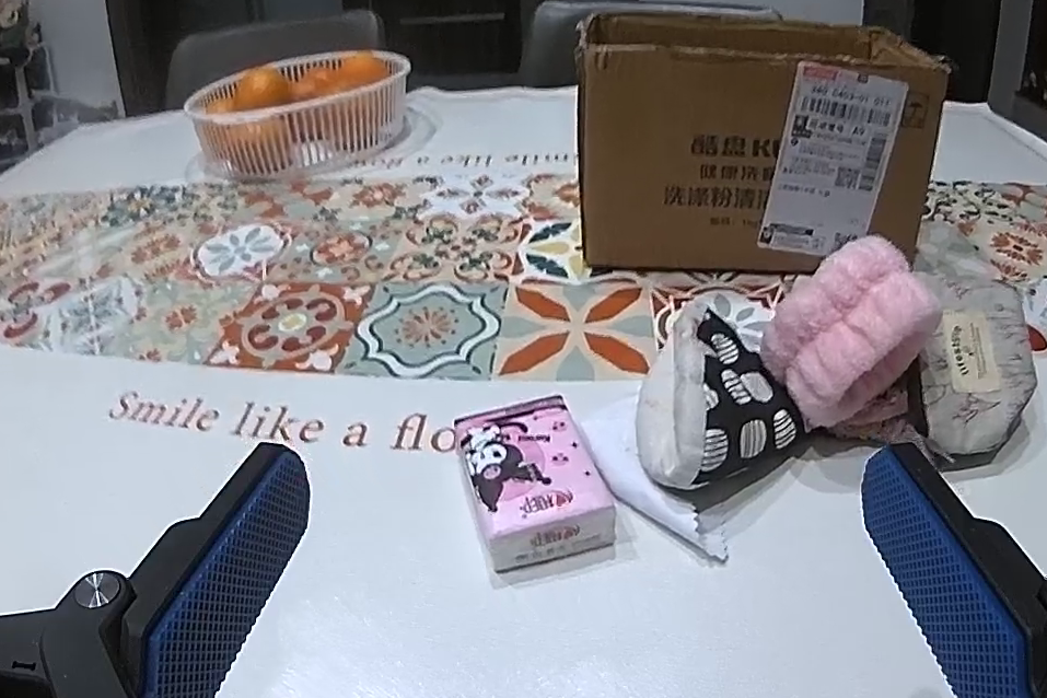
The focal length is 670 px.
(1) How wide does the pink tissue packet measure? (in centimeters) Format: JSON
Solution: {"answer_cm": 5.1}
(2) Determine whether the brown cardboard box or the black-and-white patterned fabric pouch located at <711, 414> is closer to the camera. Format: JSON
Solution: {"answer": "black-and-white patterned fabric pouch"}
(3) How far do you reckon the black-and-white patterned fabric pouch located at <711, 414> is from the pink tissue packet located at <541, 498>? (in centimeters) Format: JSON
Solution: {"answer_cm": 7.6}
